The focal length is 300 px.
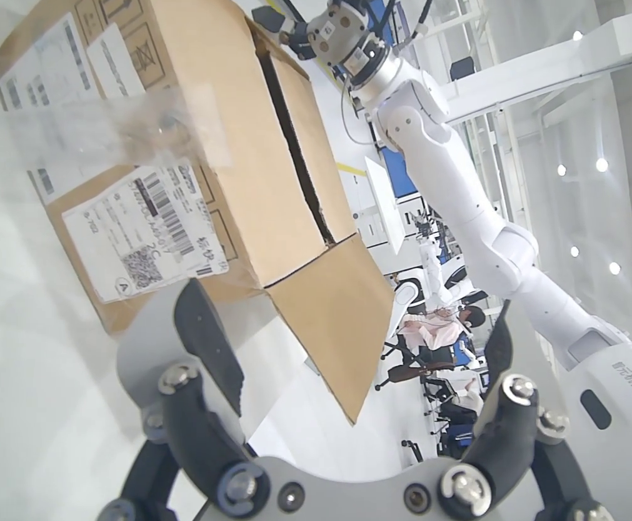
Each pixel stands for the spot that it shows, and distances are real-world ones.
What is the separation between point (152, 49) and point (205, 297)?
177 mm

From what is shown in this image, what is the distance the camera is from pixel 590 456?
28.6cm

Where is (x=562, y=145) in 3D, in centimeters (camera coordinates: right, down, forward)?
(445.9, -213.5, 498.2)

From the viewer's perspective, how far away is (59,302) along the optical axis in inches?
9.71

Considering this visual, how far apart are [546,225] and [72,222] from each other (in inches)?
272.07

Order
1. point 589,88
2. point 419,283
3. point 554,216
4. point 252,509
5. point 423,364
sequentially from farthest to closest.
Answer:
point 554,216, point 589,88, point 423,364, point 419,283, point 252,509

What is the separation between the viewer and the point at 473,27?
472.7cm

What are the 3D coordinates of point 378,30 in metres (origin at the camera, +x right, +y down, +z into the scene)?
(0.077, -0.289, 0.381)

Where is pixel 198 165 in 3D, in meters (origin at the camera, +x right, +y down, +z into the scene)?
(-0.075, -0.061, 0.206)

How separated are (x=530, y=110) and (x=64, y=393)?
6.990 metres

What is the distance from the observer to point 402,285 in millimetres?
2093

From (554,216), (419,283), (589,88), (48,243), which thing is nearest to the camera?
(48,243)

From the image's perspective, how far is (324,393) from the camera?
75.33 inches

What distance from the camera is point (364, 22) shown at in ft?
1.192

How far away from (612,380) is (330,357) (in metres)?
0.395

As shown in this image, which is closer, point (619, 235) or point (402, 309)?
point (402, 309)

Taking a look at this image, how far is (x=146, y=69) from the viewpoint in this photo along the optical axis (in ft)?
0.663

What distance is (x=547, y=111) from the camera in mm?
5080

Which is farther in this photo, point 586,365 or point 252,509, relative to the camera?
point 586,365

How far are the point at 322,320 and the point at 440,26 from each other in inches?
240.19

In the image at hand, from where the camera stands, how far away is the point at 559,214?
5230 mm

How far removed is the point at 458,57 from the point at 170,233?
638.2cm

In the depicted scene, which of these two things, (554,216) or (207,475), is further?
(554,216)
